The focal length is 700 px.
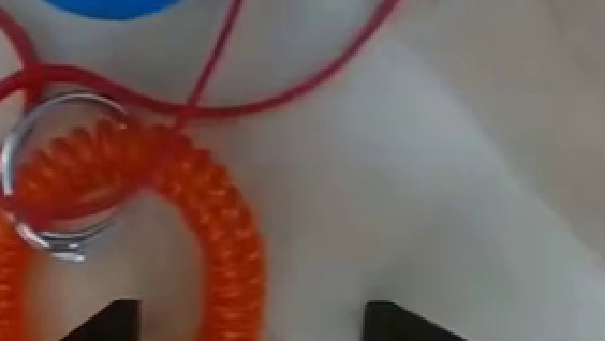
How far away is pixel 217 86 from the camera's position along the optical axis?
103 millimetres

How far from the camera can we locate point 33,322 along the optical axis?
10.4 cm

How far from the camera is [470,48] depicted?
106 mm

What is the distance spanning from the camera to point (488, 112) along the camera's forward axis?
107mm

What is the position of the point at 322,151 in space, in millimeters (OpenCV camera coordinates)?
(3, -3, 106)

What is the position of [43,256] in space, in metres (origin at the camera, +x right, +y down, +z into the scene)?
(-0.040, 0.013, 0.104)

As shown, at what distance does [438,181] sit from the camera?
10.8 cm

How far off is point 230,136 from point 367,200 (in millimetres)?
23

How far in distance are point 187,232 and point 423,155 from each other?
0.037 meters

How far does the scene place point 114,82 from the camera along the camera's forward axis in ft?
0.332

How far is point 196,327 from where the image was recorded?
4.23 inches

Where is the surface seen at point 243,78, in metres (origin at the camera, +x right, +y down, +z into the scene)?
(-0.009, -0.013, 0.103)

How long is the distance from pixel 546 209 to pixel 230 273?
48 mm

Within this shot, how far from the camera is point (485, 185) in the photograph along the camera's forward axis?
10.9 centimetres

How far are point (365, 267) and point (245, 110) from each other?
0.030 metres

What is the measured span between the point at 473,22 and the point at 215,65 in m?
0.037

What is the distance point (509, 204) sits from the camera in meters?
0.109
